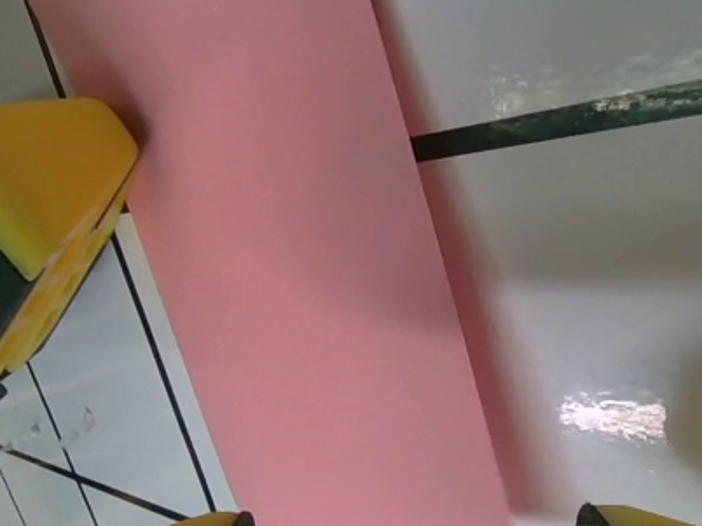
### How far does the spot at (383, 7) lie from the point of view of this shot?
about 10.4 cm

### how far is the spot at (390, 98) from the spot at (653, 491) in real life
about 7.3 cm

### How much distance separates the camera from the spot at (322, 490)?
about 16.0 cm

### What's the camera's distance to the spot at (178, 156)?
about 15.3 cm

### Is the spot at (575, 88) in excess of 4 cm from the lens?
yes

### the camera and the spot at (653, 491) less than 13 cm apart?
yes

